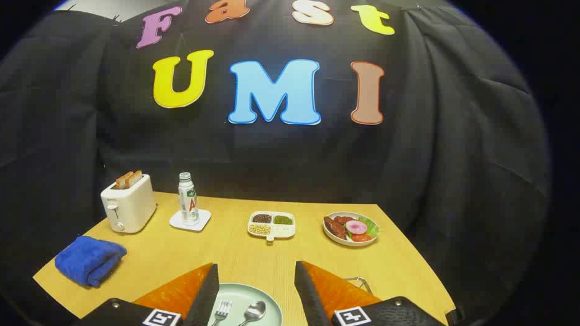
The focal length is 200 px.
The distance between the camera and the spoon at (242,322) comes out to 25.0 cm.
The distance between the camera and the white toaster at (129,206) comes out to 45.7 cm.
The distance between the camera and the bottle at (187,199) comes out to 56.6 cm.
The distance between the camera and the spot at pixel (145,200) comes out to 56.8 cm.
